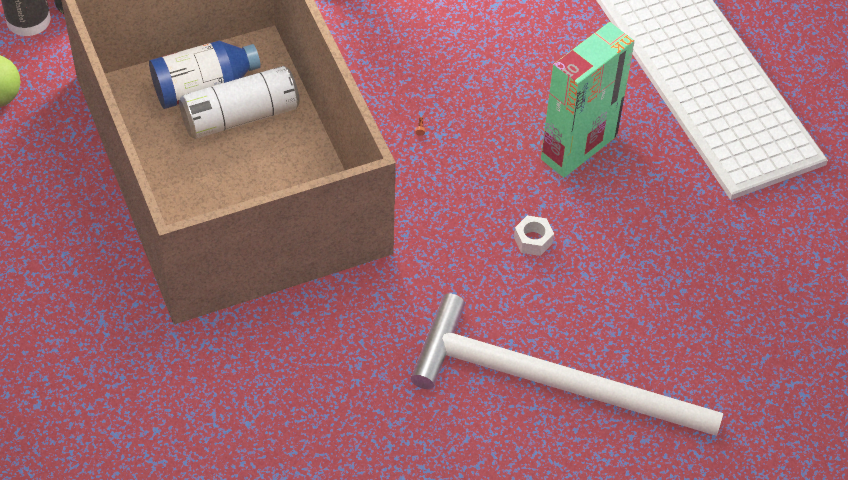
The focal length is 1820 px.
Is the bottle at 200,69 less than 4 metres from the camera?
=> Yep
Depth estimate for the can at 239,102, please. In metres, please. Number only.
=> 2.12
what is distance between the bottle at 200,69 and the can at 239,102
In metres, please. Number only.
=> 0.06
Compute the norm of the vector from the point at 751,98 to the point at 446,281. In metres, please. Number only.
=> 0.45
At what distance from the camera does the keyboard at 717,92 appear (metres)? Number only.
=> 2.19
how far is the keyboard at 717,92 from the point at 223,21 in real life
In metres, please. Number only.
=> 0.60
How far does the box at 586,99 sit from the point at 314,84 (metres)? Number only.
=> 0.33
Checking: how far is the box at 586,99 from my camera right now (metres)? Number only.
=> 2.03
